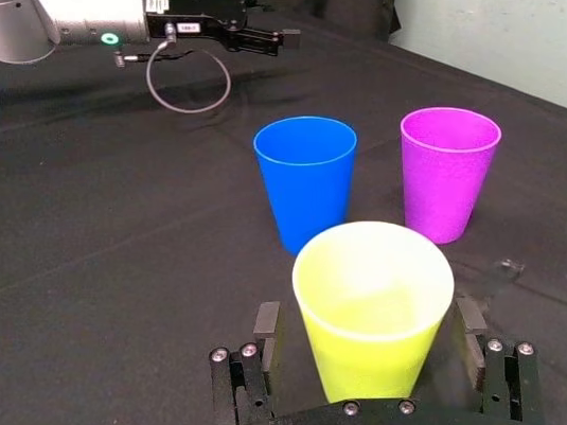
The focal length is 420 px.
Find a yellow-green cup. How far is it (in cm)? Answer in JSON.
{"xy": [372, 320], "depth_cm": 20.3}
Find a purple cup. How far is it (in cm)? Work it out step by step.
Position in the image: (448, 171)
Opposite edges: (402, 157), (482, 188)
Span in pixels = sqrt((482 - 402)^2 + (188 - 157)^2) = 86 px
Actual span: about 5.7 cm
Distance from the camera = focal length * actual span / span in pixels = 420 * 5.7 / 86 = 27.8 cm
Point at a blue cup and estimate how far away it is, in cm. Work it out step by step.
Position in the image: (305, 183)
Opposite edges: (267, 193), (353, 168)
Span in pixels = sqrt((353 - 267)^2 + (193 - 168)^2) = 90 px
Actual span: about 5.6 cm
Distance from the camera = focal length * actual span / span in pixels = 420 * 5.6 / 90 = 26.1 cm
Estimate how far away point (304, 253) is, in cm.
17.2
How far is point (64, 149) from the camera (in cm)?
41.2
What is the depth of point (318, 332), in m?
0.153
